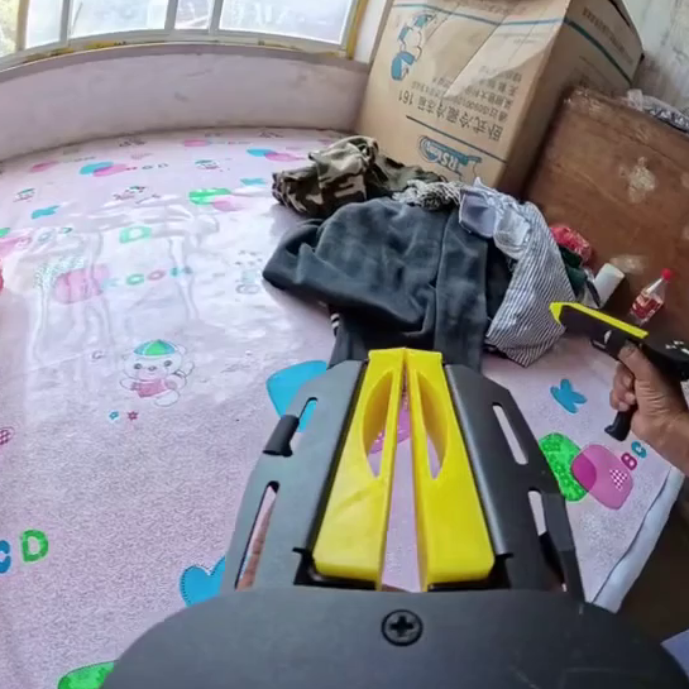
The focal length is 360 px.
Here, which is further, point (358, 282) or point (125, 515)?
point (358, 282)

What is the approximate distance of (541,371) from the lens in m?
0.73

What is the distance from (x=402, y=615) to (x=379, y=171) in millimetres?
1261

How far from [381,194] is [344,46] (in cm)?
163.2

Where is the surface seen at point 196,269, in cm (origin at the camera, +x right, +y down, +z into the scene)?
(-33.9, -16.9, 77.5)

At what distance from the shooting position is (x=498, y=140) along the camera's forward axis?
111.7 centimetres

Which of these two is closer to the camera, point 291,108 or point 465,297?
point 465,297

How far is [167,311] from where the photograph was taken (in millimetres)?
663

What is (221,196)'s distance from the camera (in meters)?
1.08

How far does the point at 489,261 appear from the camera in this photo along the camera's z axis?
0.79 meters

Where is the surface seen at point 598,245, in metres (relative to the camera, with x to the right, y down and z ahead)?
(0.856, -0.350, 0.997)

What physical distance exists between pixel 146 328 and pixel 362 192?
26.69 inches

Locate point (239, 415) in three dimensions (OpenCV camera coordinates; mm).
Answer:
(-161, 105, 528)

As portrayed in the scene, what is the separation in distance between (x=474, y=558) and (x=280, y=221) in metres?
1.05

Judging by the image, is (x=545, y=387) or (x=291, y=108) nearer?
(x=545, y=387)

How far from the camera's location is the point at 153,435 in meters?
0.47

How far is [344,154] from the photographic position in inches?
38.79

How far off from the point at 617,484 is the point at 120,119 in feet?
8.02

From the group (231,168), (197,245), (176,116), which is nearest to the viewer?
(197,245)

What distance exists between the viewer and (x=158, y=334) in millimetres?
619

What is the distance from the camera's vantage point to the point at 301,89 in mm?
1797

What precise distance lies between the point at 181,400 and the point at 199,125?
1850 mm

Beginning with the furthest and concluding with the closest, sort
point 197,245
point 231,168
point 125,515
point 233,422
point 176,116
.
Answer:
point 176,116 → point 231,168 → point 197,245 → point 233,422 → point 125,515
